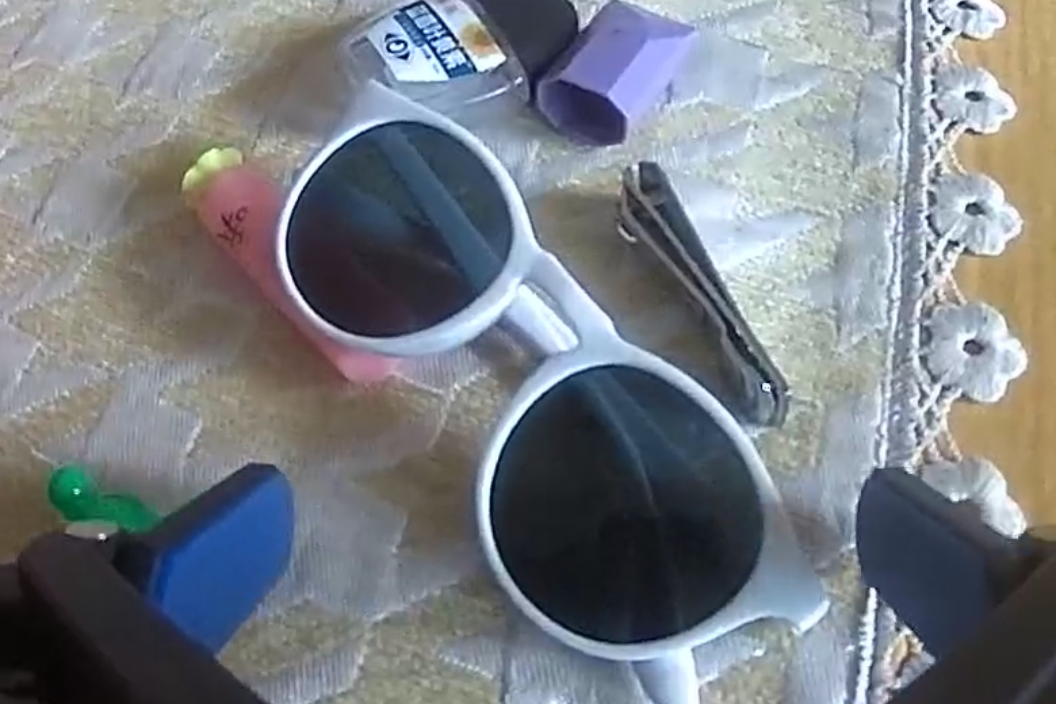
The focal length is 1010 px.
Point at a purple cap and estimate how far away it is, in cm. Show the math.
Location: (604, 87)
Edges: (578, 39), (657, 105)
Apparent size = √((657 − 578)² + (105 − 39)²) = 103 px
Physical size ≈ 2.2 cm
Depth = focal length × physical size ÷ apparent size = 1010 × 2.2 ÷ 103 = 21.6 cm
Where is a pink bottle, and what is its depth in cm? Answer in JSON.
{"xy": [236, 203], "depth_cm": 18.6}
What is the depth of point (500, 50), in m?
0.212
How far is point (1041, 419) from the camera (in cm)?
17.3
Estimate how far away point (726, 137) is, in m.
0.217
